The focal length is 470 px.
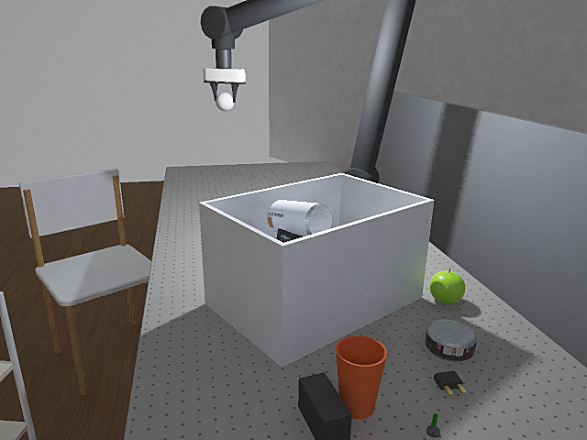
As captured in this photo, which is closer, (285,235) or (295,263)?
(295,263)

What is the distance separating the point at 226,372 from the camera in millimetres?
763

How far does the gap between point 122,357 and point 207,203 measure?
1644mm

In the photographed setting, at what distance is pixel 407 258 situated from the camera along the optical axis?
0.93 metres

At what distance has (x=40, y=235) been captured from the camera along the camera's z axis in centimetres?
207.6

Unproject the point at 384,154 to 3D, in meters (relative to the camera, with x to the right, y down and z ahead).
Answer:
(0.389, -0.280, 1.993)

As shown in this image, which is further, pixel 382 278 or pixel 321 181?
pixel 321 181

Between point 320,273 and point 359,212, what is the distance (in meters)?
0.35

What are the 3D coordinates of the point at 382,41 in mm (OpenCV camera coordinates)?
(220, -438, 1148)

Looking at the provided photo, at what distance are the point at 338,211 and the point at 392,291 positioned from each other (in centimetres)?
27.9

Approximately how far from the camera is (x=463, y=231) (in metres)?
1.44

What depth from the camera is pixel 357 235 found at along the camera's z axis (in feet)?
2.64

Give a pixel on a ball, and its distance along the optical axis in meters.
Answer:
(225, 102), 1.417 meters

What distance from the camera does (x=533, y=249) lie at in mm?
1145

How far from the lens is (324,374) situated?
2.235 ft

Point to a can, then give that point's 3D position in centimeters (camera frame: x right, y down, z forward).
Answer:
(450, 340), at (26.8, 20.6, 79.6)

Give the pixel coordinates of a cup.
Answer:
[359, 378]

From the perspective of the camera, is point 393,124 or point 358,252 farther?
point 393,124

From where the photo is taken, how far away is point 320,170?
202.2 centimetres

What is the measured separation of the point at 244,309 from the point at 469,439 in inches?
16.07

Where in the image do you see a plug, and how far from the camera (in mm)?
(448, 381), 726 mm
